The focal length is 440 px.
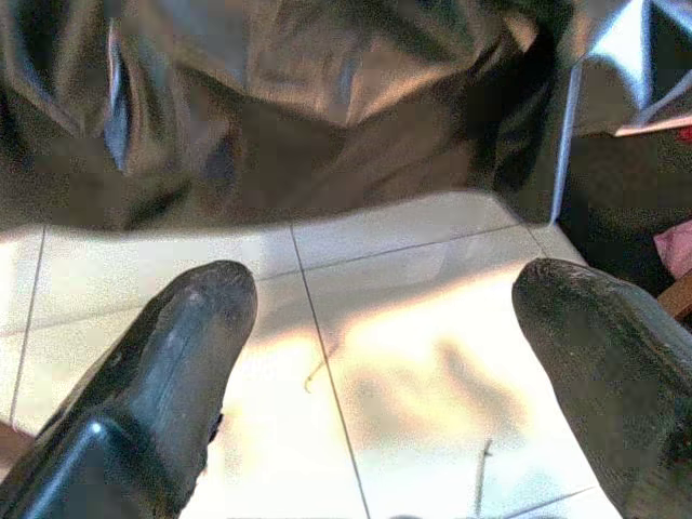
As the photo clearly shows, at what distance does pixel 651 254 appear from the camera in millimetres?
927

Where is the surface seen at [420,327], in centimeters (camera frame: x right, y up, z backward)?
(15.8, -15.6, -100.0)

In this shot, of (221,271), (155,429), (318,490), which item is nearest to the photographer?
(155,429)

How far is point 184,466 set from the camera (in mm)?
65

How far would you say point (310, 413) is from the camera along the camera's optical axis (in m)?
0.886

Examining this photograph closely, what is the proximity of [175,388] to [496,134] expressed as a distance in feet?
0.749

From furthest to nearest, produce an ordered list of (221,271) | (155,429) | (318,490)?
(318,490) > (221,271) > (155,429)

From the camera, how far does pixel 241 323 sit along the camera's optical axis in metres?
0.088

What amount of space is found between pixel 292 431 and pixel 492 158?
2.492 feet

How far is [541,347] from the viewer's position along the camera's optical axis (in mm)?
92

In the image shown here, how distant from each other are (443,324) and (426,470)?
315 millimetres

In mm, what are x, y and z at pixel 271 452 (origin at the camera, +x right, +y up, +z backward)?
(-153, -376, -844)

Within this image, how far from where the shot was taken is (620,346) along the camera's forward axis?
0.226 ft

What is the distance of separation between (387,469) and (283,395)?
0.828 feet

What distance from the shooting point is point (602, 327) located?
7.3 centimetres

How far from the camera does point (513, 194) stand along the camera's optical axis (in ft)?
0.839

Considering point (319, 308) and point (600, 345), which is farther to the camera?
point (319, 308)

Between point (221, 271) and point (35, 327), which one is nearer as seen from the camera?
point (221, 271)

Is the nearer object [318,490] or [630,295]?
[630,295]

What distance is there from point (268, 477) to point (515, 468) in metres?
0.469

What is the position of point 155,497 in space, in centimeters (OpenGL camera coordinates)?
(-2.8, -3.4, -6.1)

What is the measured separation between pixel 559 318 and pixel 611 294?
0.012m

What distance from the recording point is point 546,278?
0.092 metres
